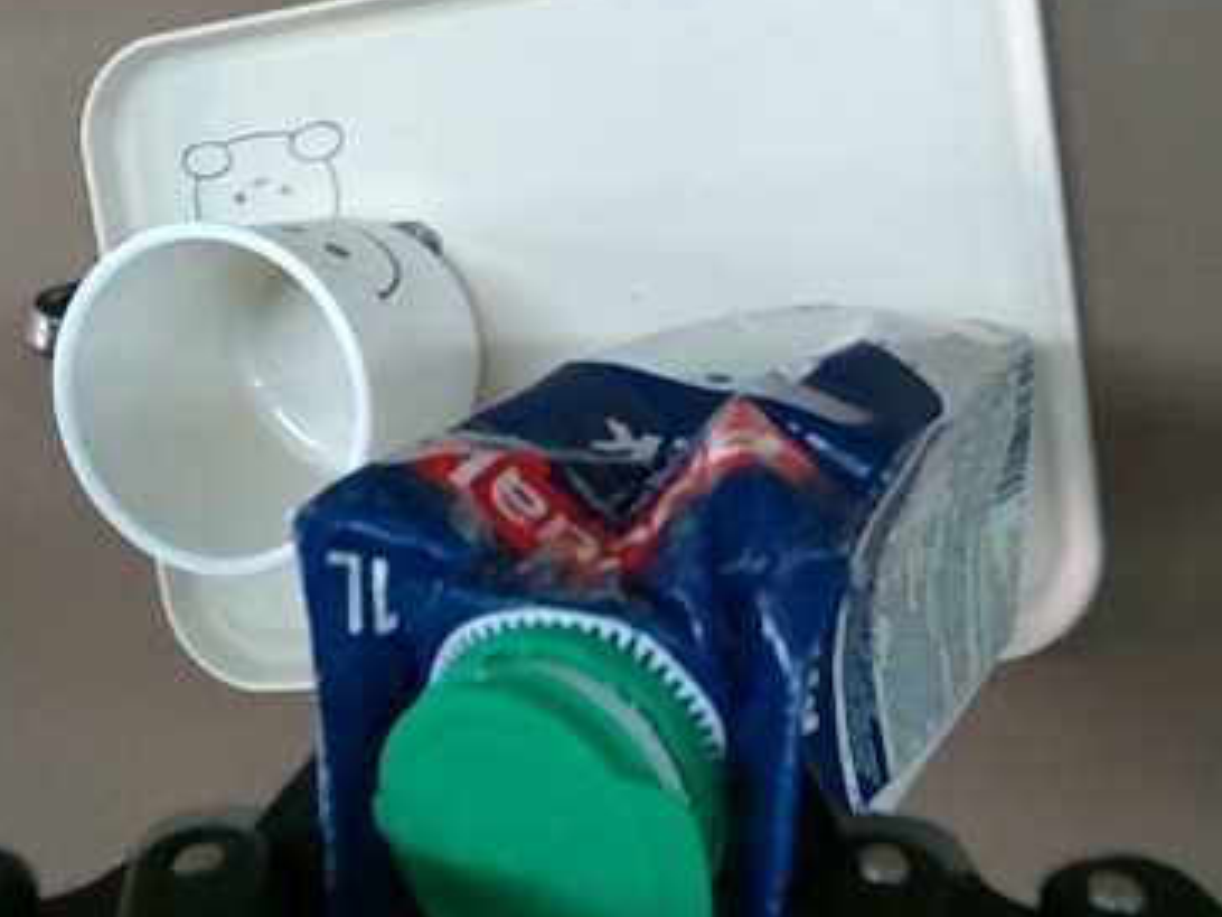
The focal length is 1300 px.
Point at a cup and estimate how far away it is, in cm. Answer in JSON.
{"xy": [236, 364], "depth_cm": 42.2}
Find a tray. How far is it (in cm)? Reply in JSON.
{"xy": [780, 109], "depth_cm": 38.3}
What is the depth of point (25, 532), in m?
0.473
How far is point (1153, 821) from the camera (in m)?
0.378
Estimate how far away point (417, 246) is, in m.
0.404
